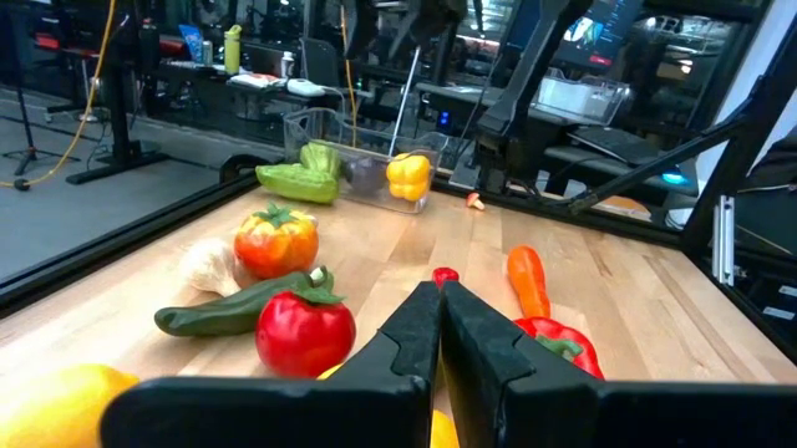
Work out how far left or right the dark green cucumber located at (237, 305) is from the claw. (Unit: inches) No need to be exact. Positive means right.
-6

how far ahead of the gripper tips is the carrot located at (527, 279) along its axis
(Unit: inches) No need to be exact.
12

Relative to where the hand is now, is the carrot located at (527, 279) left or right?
right

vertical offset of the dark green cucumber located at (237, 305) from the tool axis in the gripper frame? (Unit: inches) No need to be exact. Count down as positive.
5

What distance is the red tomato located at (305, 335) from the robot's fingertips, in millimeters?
194

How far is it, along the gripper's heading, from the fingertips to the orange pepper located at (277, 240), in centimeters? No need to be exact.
26

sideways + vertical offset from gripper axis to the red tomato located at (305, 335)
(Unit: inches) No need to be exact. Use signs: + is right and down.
[-3, 4]

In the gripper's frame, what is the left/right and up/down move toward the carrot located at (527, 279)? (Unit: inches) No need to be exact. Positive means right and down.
[5, 6]

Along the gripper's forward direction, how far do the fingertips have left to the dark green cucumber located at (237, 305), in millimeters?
189

